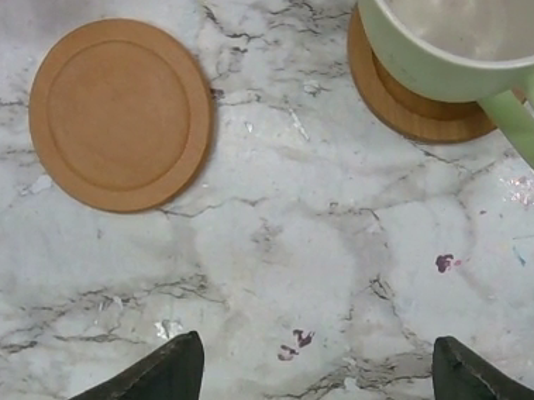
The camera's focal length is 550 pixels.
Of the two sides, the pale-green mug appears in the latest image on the right.
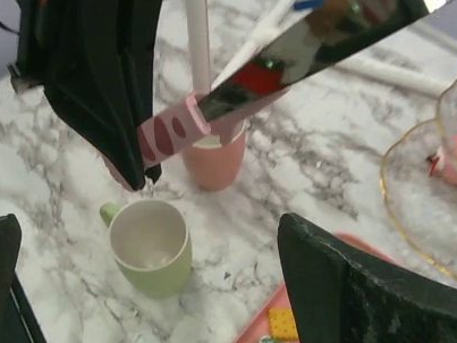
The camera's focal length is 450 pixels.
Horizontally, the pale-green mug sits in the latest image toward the left.
